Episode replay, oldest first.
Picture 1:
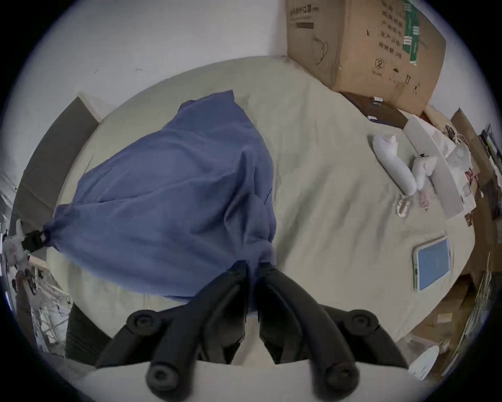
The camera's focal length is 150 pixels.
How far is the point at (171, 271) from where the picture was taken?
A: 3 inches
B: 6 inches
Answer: B
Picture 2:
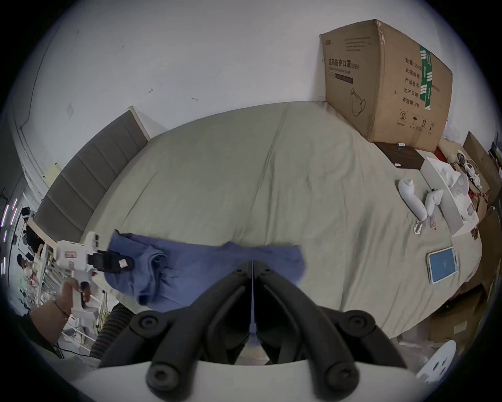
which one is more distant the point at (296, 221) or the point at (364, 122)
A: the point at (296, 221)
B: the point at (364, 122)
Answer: B
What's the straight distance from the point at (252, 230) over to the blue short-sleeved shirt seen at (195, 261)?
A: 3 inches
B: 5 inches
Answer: B
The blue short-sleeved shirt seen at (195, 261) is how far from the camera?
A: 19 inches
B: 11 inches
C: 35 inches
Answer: B
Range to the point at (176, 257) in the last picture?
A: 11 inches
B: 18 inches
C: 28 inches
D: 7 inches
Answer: A
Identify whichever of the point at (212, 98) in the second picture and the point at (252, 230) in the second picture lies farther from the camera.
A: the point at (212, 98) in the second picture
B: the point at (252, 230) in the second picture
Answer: A
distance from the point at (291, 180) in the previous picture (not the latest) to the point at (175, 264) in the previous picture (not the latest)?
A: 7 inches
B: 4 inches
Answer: A
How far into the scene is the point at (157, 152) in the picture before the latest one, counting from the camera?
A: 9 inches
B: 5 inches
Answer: A
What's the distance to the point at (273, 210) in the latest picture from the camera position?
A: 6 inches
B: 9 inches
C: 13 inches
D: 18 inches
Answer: C
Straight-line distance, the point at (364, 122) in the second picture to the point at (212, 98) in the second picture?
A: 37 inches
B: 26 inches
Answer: A
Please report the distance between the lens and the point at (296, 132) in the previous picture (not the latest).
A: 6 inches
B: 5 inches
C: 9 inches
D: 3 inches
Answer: C
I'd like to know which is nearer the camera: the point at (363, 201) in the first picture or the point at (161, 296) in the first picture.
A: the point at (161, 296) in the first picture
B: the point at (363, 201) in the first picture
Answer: A
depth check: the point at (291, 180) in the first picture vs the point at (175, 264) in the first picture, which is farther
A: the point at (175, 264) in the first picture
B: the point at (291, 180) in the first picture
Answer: B
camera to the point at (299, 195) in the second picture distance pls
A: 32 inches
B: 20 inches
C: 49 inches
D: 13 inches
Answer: D
